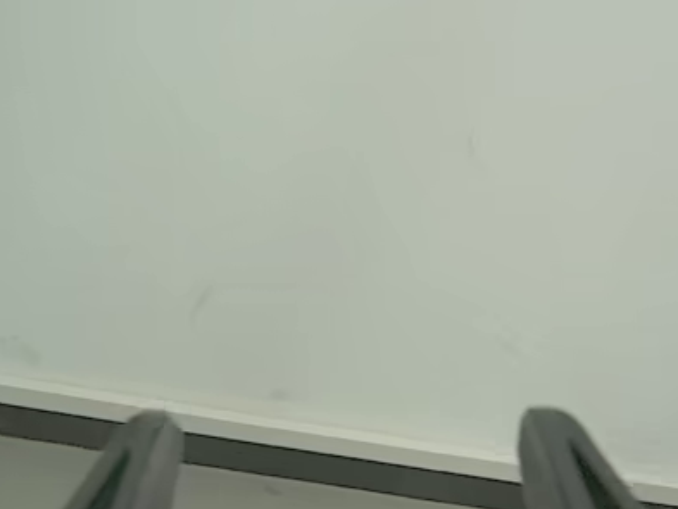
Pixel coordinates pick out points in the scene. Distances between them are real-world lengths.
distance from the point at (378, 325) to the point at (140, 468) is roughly 0.685 m
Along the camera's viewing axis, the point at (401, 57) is 0.677 m out.
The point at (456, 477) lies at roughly 0.831 m from the camera.
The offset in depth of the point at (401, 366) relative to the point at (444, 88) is 0.104 m.
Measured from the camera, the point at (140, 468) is 0.091 m away.
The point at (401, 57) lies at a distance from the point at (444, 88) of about 0.042 m.
